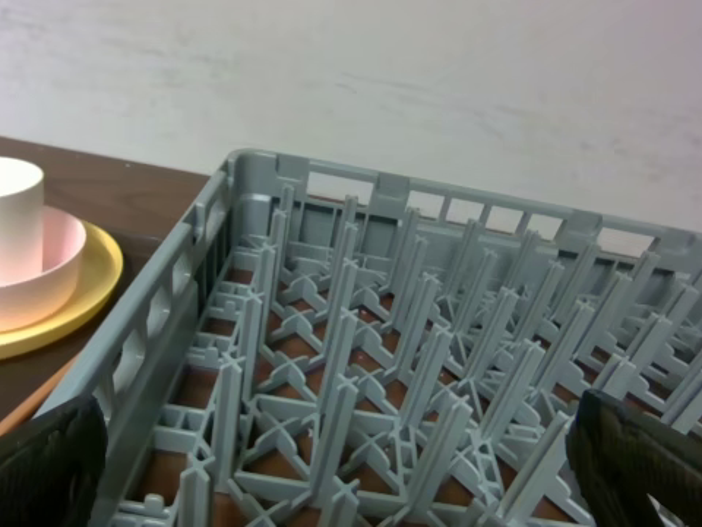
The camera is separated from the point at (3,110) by 56.1 centimeters.
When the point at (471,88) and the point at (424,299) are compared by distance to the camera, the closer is the point at (424,299).
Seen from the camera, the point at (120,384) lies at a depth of 21.7 centimeters.
